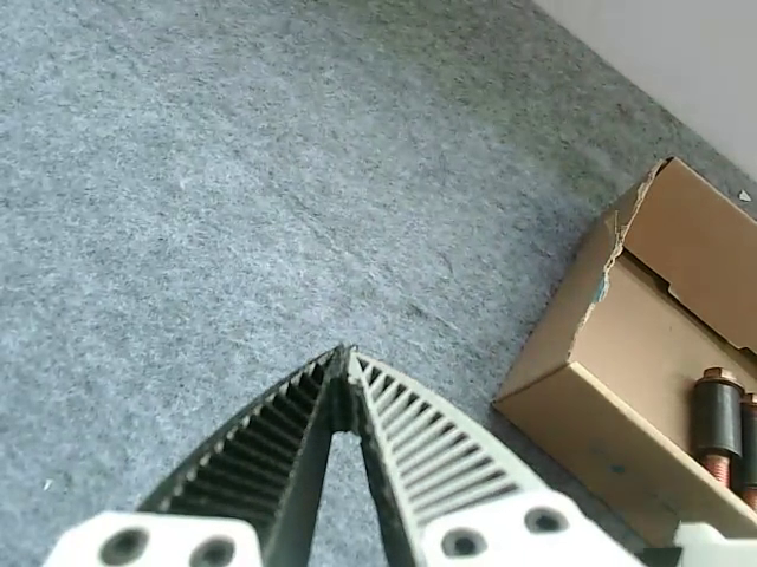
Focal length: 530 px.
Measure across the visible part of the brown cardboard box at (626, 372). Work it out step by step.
Real size ≈ 15.3 cm
Edges: (626, 194), (626, 519)
Size in pixels = 519 − 194 = 325 px
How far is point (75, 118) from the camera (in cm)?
22.3
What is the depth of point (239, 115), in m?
0.26
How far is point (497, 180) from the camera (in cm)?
29.7
